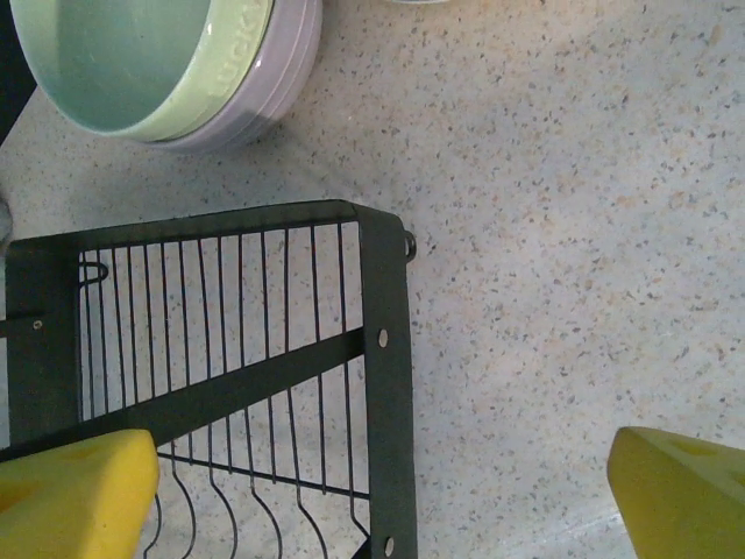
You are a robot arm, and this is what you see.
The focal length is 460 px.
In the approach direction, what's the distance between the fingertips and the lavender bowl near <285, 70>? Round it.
approx. 18 centimetres

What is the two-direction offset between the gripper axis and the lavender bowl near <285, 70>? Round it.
5 centimetres to the left and 7 centimetres up

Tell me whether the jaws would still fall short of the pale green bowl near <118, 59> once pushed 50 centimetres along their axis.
no

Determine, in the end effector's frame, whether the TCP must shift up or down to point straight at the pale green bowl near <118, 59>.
up

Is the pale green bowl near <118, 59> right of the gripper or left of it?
left

